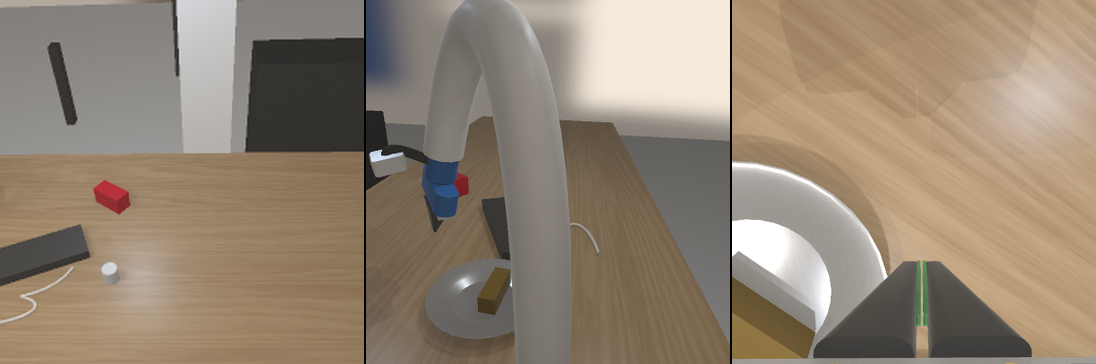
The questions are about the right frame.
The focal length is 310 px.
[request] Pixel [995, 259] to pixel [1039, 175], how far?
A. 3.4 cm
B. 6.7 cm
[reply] B. 6.7 cm
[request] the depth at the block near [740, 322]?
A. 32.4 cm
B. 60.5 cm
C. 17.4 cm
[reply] C. 17.4 cm
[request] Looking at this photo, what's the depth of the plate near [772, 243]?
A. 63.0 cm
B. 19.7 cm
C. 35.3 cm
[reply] B. 19.7 cm
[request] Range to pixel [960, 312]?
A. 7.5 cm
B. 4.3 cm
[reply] A. 7.5 cm
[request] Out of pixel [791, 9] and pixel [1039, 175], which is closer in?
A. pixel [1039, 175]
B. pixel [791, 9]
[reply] B. pixel [791, 9]
